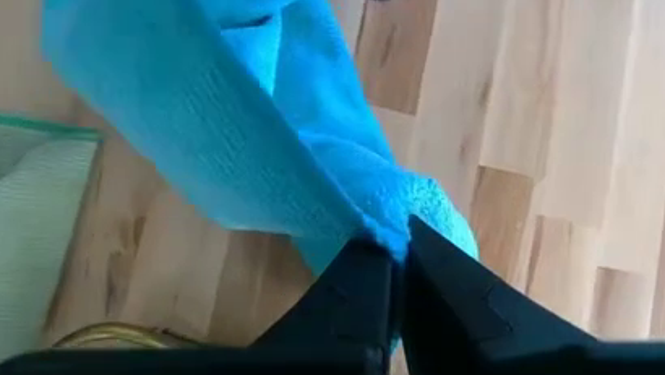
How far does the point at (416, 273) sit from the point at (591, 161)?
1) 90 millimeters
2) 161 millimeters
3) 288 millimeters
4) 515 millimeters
3)
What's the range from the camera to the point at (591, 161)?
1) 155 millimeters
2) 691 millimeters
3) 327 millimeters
3)
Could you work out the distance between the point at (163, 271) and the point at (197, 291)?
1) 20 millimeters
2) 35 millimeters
1)
